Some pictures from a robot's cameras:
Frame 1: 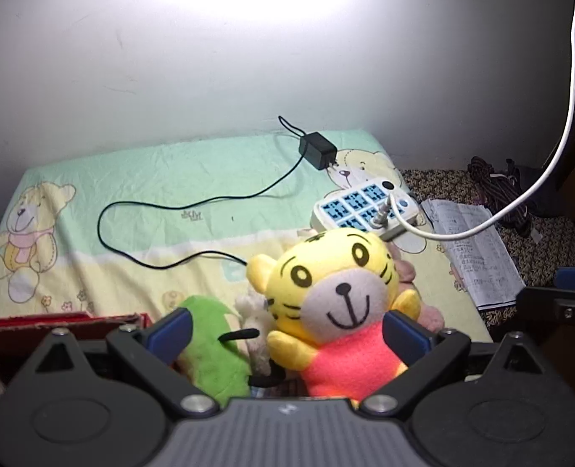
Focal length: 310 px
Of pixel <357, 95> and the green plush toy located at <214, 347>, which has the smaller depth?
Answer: The green plush toy located at <214, 347>, I think.
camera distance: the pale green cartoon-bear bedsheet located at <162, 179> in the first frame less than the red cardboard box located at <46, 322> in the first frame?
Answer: Nope.
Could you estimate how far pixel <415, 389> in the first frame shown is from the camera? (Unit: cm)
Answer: Pixel <415, 389> in the first frame shown sits about 6cm away.
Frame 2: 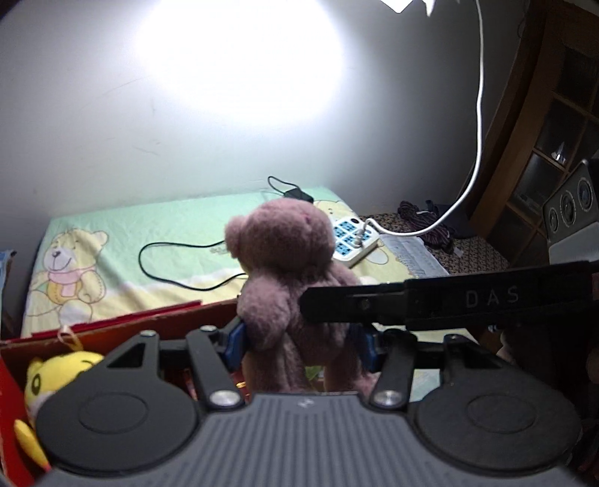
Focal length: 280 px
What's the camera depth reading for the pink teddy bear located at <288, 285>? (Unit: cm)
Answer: 15cm, roughly.
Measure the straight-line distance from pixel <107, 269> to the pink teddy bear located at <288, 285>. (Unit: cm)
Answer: About 42cm apart.
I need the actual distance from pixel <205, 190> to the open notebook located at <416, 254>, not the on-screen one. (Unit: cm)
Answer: Straight line: 69cm.
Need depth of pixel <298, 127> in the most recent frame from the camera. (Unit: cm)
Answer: Somewhere near 67cm.
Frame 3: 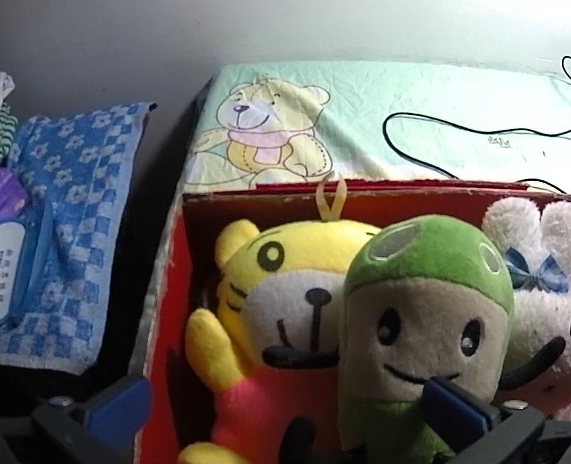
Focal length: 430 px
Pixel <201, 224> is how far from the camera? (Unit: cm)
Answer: Around 28cm.
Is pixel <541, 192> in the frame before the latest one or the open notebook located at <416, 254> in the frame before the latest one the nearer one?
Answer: It's the open notebook located at <416, 254> in the frame before the latest one.
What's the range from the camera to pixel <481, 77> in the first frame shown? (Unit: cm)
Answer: Depth: 62cm.
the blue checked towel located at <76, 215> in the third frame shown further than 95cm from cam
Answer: Nope.
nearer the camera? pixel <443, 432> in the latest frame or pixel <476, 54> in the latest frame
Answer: pixel <443, 432> in the latest frame
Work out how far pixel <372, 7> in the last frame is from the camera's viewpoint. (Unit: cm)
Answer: 58cm, roughly.
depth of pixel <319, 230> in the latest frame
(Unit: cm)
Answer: The depth is 24cm.
